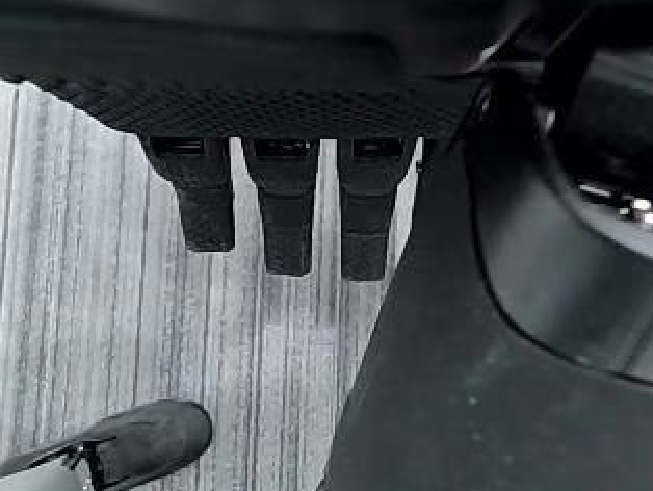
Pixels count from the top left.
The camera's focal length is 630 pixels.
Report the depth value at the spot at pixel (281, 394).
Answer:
Approximately 0.607 m
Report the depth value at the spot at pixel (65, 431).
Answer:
Approximately 0.560 m
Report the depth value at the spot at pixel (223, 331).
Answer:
Approximately 0.600 m
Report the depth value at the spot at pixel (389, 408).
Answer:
Approximately 0.065 m
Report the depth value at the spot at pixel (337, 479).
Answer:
Approximately 0.073 m
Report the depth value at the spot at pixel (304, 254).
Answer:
Approximately 0.199 m
